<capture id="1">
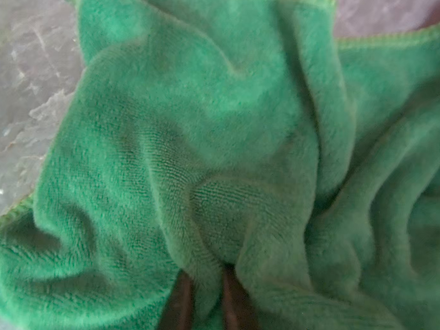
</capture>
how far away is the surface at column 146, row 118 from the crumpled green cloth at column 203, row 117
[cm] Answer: The 3D distance between the crumpled green cloth at column 203, row 117 and the surface at column 146, row 118 comes to 2.5 cm.
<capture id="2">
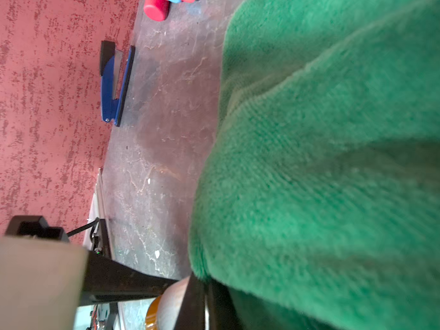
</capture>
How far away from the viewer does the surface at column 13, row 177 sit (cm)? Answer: From the lens, the surface at column 13, row 177 is about 49.7 cm away.
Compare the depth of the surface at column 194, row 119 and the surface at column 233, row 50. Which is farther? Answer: Ranking the surface at column 194, row 119 and the surface at column 233, row 50 by depth, the farther comes out as the surface at column 194, row 119.
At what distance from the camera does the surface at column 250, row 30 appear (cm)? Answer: The surface at column 250, row 30 lies at roughly 11.8 cm from the camera.
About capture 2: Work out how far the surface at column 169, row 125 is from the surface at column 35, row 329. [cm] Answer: The straight-line distance between the surface at column 169, row 125 and the surface at column 35, row 329 is 19.4 cm.
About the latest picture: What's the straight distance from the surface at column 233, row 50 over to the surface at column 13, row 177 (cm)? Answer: The real-world distance between the surface at column 233, row 50 and the surface at column 13, row 177 is approximately 64.1 cm.
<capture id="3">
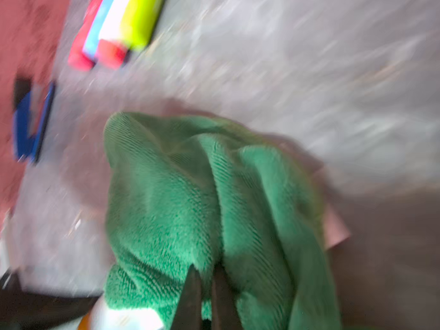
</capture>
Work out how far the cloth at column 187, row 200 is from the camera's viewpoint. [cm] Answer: The cloth at column 187, row 200 has a depth from the camera of 10.1 cm.
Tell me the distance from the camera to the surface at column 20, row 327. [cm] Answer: The depth at the surface at column 20, row 327 is 11.6 cm.
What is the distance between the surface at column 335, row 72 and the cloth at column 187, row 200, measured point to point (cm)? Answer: The segment joining the surface at column 335, row 72 and the cloth at column 187, row 200 has a length of 9.2 cm.
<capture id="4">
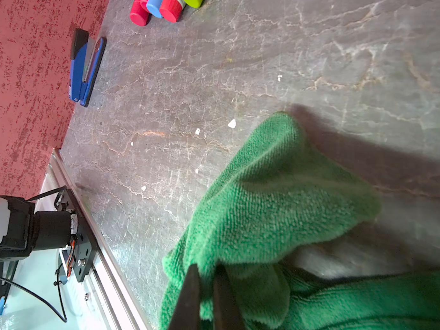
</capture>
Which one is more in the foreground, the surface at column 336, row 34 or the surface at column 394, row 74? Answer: From the camera's viewpoint, the closer of the surface at column 336, row 34 and the surface at column 394, row 74 is the surface at column 394, row 74.
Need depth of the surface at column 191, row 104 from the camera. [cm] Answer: The z-distance from the camera to the surface at column 191, row 104 is 26.4 cm.
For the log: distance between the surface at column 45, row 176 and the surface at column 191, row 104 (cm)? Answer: Taking depth into account, the surface at column 45, row 176 and the surface at column 191, row 104 are 59.0 cm apart.
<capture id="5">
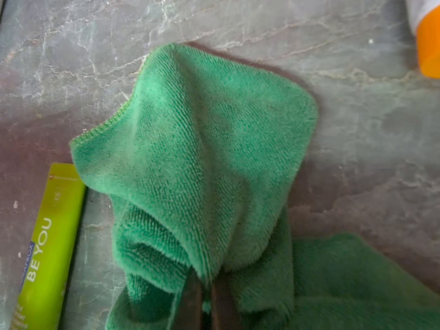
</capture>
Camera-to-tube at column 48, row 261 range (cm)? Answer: Relative to the camera, the tube at column 48, row 261 sits at a depth of 15.0 cm.
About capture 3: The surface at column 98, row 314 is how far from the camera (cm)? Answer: The surface at column 98, row 314 appears at a camera distance of 13.4 cm.
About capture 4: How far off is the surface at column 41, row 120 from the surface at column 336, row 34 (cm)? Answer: Measured point to point, the surface at column 336, row 34 and the surface at column 41, row 120 are 69.3 cm apart.
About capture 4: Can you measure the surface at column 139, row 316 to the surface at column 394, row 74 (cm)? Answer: From the surface at column 139, row 316 to the surface at column 394, row 74 it is 33.6 cm.
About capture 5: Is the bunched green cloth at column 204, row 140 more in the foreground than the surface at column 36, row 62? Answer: Yes
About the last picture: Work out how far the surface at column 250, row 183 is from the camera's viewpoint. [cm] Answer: Relative to the camera, the surface at column 250, row 183 sits at a depth of 11.2 cm.
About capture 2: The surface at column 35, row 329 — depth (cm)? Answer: The surface at column 35, row 329 appears at a camera distance of 4.3 cm.
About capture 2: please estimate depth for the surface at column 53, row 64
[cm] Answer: Judging by eye, the surface at column 53, row 64 is 46.1 cm from the camera.
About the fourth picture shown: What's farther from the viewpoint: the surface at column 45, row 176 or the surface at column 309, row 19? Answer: Comparing how far the surface at column 45, row 176 and the surface at column 309, row 19 are from the camera, the farther is the surface at column 45, row 176.
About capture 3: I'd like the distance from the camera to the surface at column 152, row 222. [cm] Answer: The distance between the lens and the surface at column 152, row 222 is 10.7 cm.
